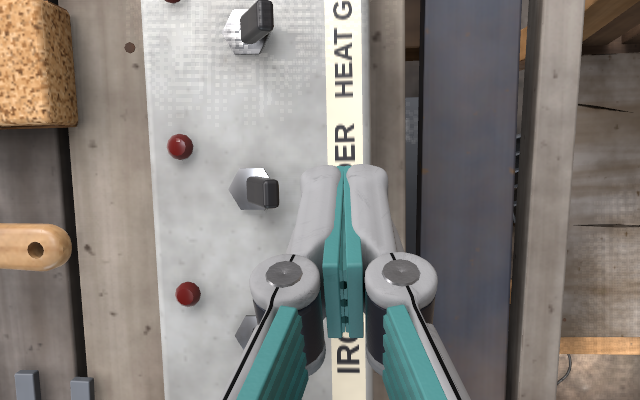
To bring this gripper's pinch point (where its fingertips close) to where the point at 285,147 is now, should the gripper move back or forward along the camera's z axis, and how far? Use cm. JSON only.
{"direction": "forward", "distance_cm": 8.4}

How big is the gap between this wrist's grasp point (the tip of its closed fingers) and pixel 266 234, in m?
0.095

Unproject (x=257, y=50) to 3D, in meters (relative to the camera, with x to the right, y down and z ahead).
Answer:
(-0.028, -0.066, 0.214)

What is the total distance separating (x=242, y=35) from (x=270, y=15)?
2.4 centimetres

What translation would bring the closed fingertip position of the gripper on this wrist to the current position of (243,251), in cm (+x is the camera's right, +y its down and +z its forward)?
(-4.3, 1.7, 9.1)

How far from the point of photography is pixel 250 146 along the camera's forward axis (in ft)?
0.726

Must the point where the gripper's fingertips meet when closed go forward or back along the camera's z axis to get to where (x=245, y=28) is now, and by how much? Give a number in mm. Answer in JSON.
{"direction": "forward", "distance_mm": 66}

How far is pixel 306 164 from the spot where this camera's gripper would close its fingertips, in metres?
0.089

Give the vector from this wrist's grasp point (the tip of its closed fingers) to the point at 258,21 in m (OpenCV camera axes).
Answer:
(-0.031, -0.076, 0.050)

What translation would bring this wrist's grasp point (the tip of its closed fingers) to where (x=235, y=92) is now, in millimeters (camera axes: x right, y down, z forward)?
(-45, -56, 83)

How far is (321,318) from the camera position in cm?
10.7

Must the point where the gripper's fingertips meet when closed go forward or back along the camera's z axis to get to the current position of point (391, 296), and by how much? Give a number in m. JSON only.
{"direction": "back", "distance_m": 0.041}

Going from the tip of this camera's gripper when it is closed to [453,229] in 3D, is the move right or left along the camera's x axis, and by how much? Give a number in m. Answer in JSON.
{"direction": "right", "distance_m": 0.069}

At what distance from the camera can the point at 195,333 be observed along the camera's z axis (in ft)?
0.766

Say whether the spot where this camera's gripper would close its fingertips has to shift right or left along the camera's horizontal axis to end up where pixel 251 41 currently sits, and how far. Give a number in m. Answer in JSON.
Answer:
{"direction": "left", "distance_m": 0.036}

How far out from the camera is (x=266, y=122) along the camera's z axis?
0.721 ft

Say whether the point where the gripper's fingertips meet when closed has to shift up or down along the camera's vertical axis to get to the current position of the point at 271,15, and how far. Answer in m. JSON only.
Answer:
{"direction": "up", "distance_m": 0.079}

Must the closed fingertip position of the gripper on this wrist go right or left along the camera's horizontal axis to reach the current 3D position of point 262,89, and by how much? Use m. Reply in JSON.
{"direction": "left", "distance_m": 0.033}

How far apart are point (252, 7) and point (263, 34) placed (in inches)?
0.43

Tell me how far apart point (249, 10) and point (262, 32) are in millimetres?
13
